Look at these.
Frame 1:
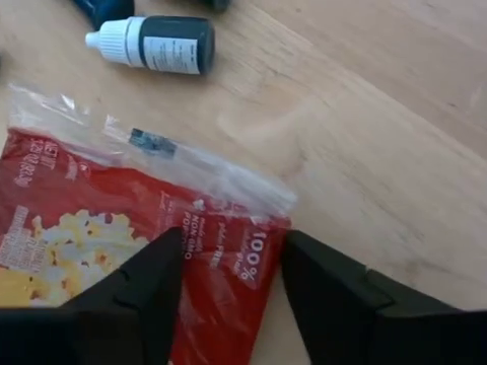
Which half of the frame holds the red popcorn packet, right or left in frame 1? left
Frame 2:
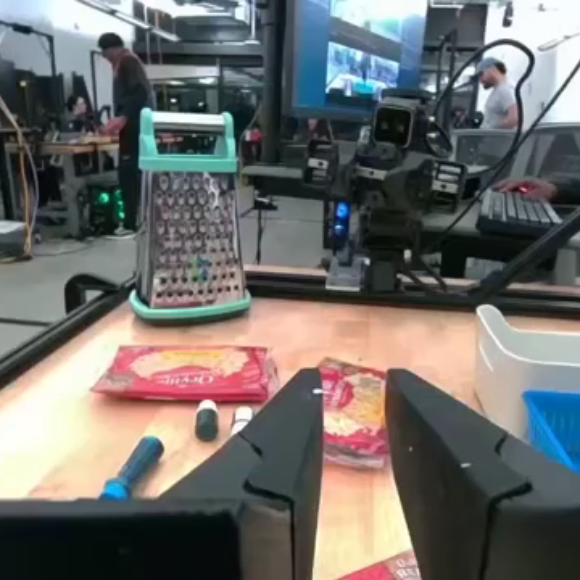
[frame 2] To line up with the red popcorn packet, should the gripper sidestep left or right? left
